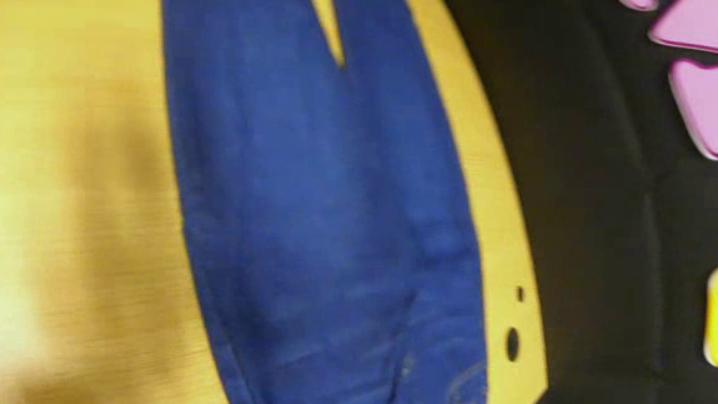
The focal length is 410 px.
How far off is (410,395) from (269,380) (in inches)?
6.21

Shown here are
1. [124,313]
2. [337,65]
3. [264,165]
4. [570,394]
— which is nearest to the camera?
[124,313]

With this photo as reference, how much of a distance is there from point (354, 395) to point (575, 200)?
1.714 feet

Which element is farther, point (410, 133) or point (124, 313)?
point (410, 133)

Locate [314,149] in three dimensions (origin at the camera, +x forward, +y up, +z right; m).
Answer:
(0.336, 0.051, -0.038)

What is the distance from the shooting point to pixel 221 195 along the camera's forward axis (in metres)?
0.258

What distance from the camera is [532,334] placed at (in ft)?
2.007

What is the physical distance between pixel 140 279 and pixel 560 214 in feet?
2.088

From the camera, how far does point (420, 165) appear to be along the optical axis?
46.0cm

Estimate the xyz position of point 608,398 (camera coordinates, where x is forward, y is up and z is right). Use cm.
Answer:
(53.9, -38.0, 46.8)

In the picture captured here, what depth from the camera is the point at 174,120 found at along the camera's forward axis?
0.252m

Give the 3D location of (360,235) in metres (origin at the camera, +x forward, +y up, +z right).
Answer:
(0.344, -0.033, 0.001)

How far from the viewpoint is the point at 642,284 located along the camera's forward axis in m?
0.504

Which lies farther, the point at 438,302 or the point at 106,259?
the point at 438,302

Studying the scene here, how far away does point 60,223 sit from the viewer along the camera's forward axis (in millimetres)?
180

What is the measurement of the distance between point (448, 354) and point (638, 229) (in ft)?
1.276

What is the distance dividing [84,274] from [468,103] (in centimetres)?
62.7

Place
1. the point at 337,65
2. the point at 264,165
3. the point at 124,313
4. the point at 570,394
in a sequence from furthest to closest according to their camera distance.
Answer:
the point at 570,394, the point at 337,65, the point at 264,165, the point at 124,313

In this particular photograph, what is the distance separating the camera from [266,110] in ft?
1.031

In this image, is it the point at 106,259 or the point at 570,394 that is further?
the point at 570,394

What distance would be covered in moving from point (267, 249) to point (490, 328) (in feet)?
1.203

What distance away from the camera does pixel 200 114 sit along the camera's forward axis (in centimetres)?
26.7

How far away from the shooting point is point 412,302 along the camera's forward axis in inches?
14.69
